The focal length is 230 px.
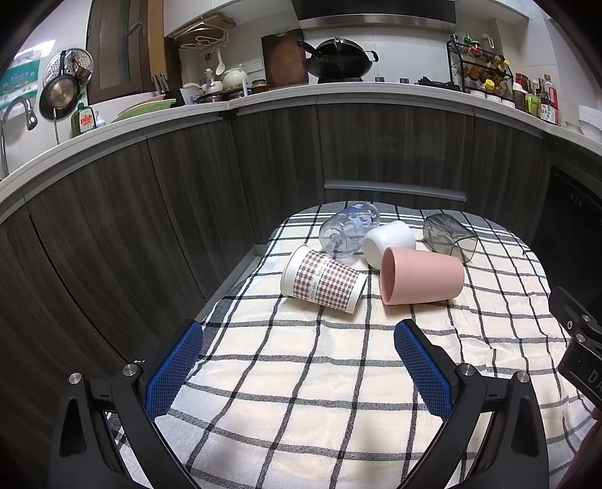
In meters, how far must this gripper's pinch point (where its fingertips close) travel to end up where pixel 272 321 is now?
0.166

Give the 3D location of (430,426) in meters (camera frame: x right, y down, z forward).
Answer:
(0.124, 0.161, 0.145)

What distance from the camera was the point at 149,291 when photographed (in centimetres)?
59.8

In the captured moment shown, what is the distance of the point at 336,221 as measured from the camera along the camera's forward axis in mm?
353

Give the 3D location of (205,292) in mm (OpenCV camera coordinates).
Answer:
(-372, 149, 870)

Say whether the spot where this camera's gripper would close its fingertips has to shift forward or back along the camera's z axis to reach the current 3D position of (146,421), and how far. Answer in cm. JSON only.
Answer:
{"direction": "back", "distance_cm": 9.0}

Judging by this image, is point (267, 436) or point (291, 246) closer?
point (267, 436)

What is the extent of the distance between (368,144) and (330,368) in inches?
30.69

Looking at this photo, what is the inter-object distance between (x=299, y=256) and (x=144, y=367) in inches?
9.00

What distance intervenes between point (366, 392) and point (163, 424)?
0.217 meters

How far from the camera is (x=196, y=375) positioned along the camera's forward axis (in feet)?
0.715

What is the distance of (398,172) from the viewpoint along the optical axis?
0.775 m

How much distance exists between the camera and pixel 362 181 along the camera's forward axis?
0.848m

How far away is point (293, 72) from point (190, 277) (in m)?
1.279

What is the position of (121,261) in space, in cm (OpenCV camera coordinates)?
(-48.1, 1.8, 49.4)

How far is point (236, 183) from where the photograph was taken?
3.222 ft

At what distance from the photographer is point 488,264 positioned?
0.316 meters

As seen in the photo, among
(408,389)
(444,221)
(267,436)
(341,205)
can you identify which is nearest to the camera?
(267,436)

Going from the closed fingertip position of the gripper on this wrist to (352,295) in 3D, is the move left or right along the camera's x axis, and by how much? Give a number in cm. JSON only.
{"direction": "right", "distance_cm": 6.2}

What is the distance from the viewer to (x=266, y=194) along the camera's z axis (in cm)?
101.6

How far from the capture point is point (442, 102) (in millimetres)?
550

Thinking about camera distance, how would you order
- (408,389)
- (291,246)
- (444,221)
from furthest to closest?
(291,246) > (444,221) > (408,389)

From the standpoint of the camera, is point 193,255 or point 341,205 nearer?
point 341,205

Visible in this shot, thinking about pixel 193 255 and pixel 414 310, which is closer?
pixel 414 310

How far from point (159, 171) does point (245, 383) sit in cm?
64.9

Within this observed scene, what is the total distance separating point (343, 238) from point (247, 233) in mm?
846

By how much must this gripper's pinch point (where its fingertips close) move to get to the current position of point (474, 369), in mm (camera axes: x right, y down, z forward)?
(66, 8, -71)
